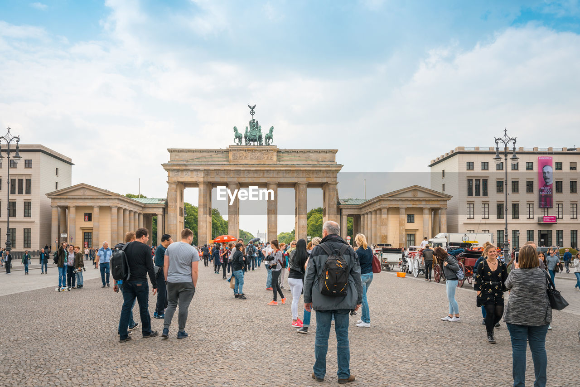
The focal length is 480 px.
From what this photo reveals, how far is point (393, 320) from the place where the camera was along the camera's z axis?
454 inches

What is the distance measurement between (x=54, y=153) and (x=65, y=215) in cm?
1049

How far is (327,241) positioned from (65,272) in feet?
51.6

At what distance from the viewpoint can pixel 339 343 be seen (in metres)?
6.44

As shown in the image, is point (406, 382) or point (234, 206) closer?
point (406, 382)

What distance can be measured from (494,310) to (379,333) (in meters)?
2.26

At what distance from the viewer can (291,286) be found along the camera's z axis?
11156 mm

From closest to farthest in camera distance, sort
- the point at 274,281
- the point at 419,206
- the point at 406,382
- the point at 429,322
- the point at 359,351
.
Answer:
the point at 406,382, the point at 359,351, the point at 429,322, the point at 274,281, the point at 419,206

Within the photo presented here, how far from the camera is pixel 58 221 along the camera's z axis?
2766 inches

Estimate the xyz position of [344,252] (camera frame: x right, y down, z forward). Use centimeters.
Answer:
(72, 78, 639)

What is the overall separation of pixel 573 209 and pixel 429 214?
23198 millimetres

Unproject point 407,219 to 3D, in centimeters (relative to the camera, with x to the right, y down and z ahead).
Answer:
(1721, 375, 7075)

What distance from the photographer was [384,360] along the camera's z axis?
24.9 feet

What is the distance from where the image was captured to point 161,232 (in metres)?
76.2

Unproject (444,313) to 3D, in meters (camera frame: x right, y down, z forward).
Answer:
(4.07, 3.17, 12.73)

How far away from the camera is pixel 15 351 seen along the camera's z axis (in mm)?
8086

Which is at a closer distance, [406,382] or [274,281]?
[406,382]

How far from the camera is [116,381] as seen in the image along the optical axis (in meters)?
6.37

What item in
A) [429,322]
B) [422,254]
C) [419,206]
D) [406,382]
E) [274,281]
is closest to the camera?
[406,382]

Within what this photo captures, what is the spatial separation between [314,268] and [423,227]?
6506 centimetres

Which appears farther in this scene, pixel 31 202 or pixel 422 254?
pixel 31 202

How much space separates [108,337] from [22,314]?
15.4ft

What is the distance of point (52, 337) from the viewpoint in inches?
364
